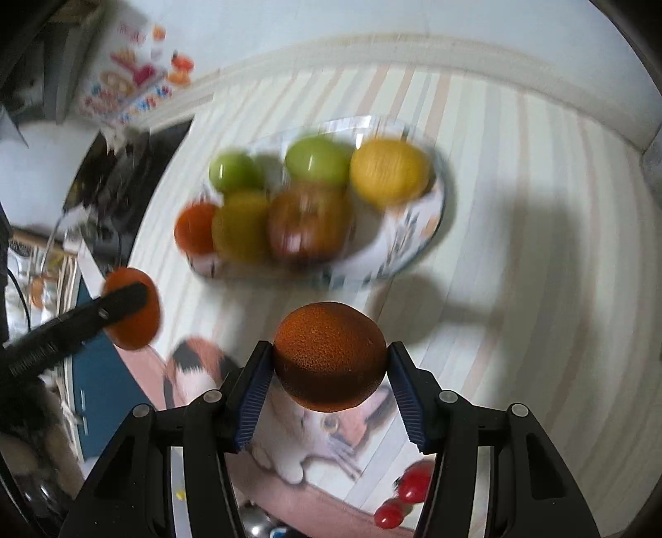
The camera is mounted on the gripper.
Operator: need width of the brown fruit @ column 329, row 350
[centimeters] Round it. Number only.
Robot: 5
Operator: Need depth of the patterned oval plate from the camera. [centimeters] Round it. Number only.
Robot: 19
